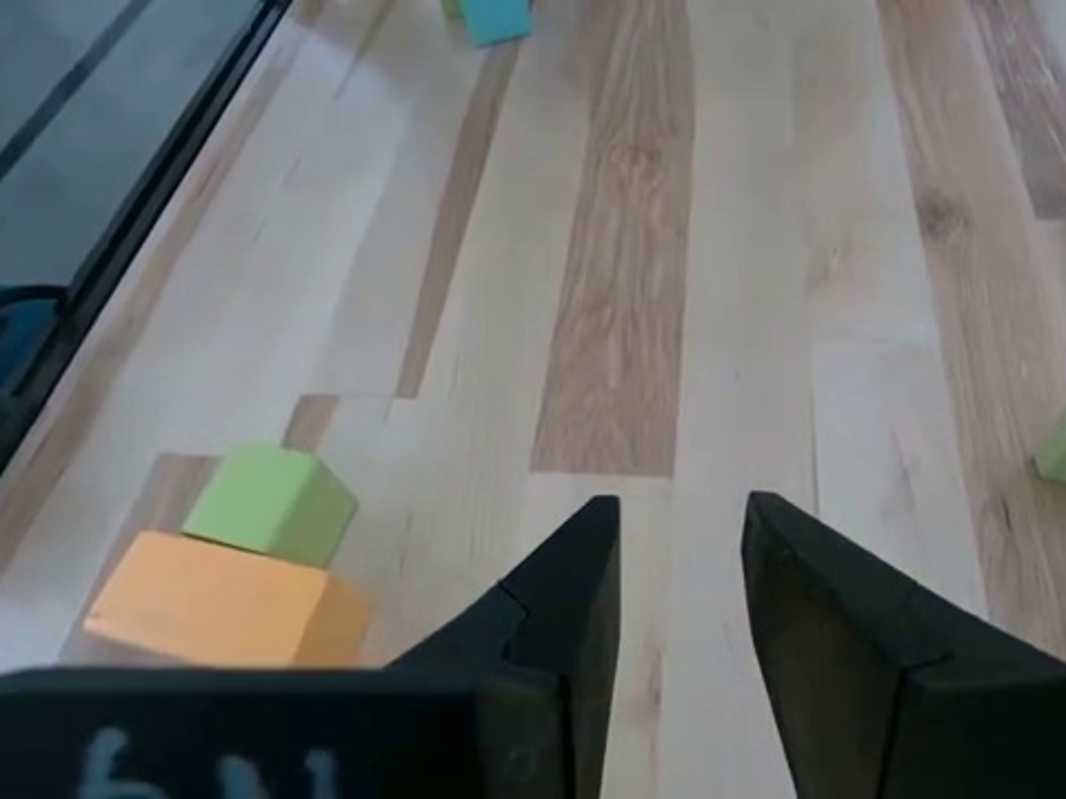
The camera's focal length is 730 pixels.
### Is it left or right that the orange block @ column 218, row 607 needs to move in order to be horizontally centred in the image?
right

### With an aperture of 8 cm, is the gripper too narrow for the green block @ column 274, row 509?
Nope

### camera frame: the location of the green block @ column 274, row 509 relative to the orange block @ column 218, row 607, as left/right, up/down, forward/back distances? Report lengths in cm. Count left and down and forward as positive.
[-0.8, -2.3, 1.5]

